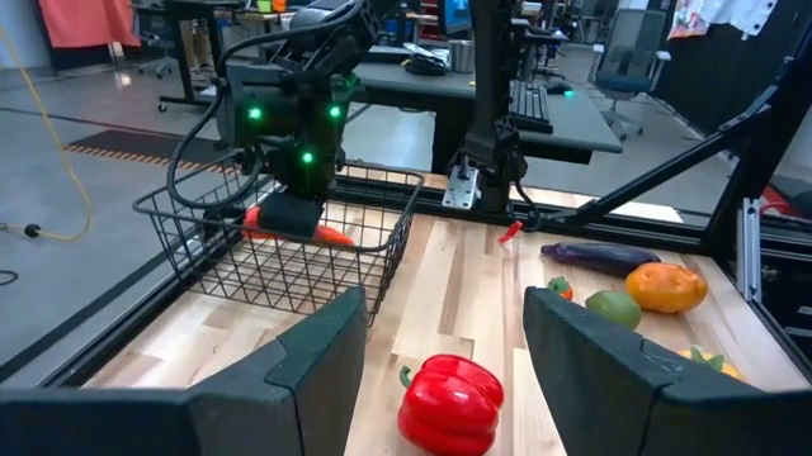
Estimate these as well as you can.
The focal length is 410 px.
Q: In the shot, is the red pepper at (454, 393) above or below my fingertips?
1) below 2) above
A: 1)
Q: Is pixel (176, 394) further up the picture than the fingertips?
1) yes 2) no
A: 2)
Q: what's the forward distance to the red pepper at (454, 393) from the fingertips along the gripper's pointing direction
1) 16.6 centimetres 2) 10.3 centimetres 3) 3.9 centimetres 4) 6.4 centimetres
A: 1)
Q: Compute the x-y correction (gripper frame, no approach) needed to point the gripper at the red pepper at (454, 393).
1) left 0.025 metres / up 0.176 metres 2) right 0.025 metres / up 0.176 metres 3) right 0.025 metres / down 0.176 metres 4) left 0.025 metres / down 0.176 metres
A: 3)
